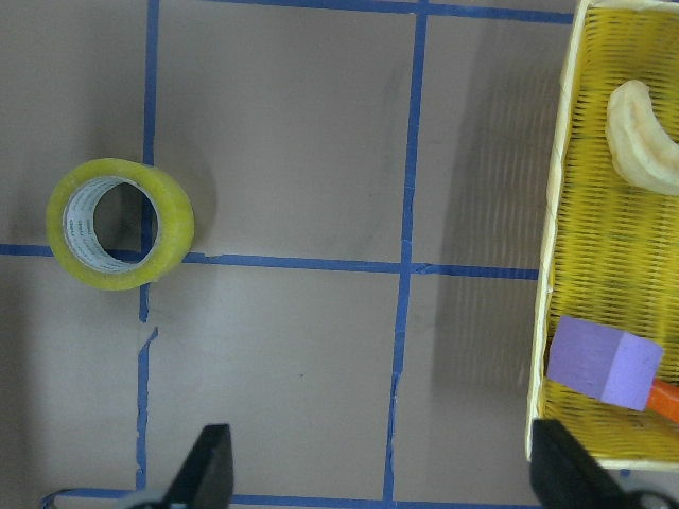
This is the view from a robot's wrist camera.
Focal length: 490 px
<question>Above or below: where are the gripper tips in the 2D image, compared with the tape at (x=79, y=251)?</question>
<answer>below</answer>
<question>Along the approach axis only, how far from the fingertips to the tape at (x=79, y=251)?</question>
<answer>25.9 cm</answer>
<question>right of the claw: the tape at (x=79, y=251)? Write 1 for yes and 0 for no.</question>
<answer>0</answer>
